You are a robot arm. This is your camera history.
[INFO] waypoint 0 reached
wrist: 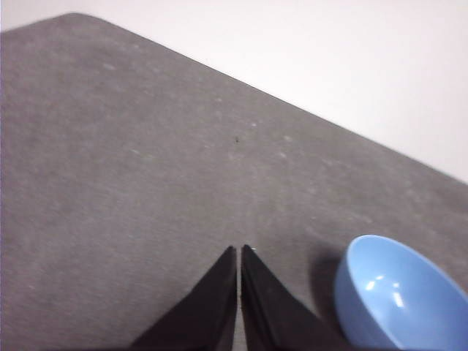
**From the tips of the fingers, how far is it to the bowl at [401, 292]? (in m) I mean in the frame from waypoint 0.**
0.264 metres

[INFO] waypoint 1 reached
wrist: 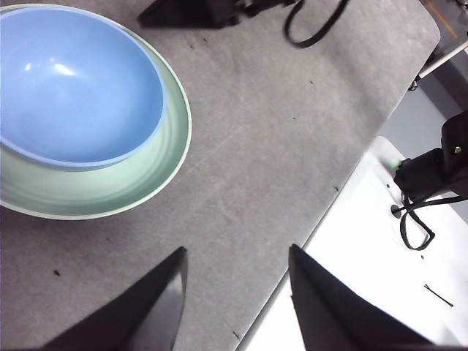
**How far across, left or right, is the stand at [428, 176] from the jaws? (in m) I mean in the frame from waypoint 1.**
right 0.252 metres

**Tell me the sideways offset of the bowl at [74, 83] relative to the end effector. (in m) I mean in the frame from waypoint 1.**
left 0.140 metres

